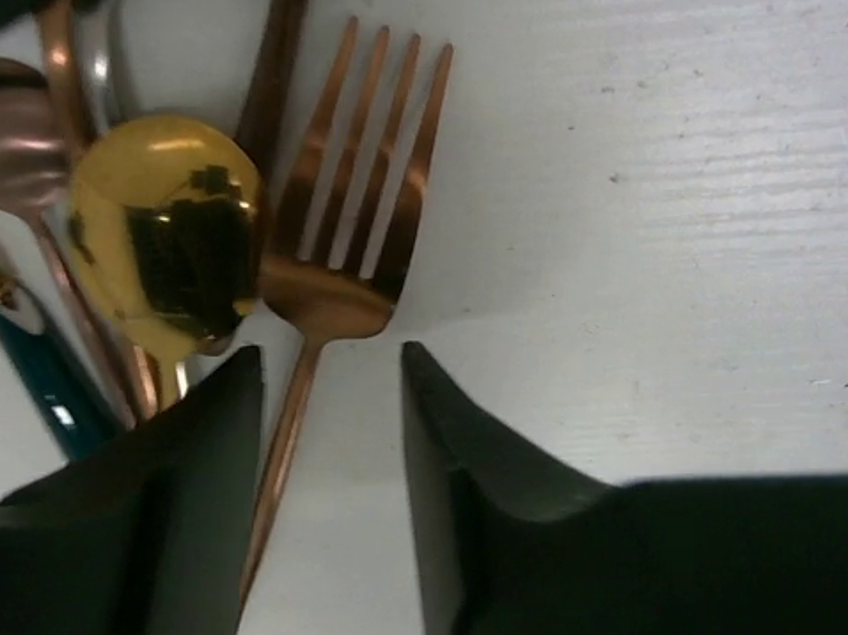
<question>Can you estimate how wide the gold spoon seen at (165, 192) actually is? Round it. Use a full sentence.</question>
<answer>A gripper closing on the gold spoon seen at (165, 192) needs an opening of about 4 centimeters.</answer>
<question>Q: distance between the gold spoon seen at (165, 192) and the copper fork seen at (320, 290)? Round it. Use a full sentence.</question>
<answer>A straight line from the gold spoon seen at (165, 192) to the copper fork seen at (320, 290) would be 3 centimeters long.</answer>
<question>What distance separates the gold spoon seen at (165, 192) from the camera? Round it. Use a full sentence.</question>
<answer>The gold spoon seen at (165, 192) sits 12 centimeters from the camera.</answer>
